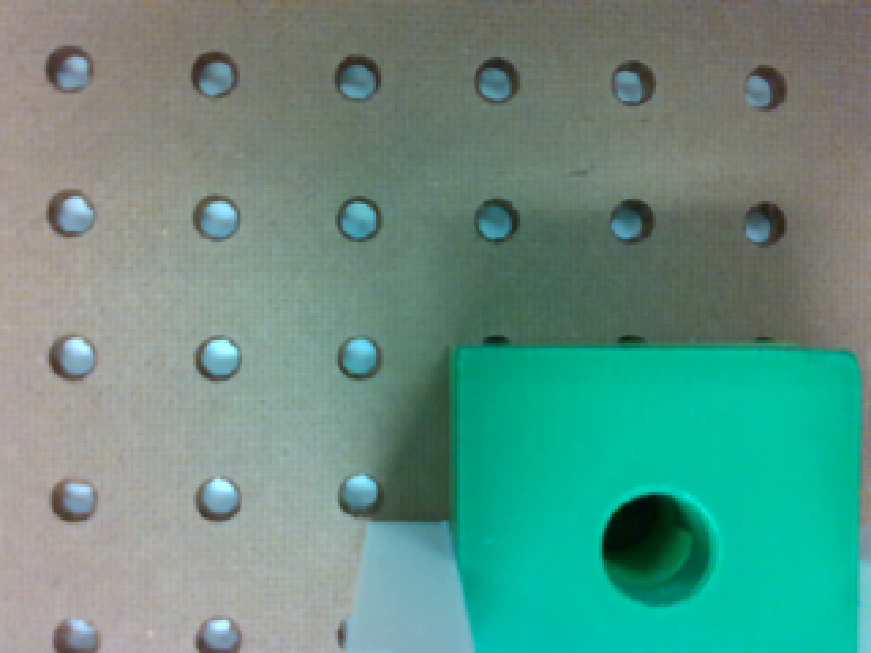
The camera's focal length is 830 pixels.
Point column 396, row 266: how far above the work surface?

0 mm

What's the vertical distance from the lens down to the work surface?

151 mm

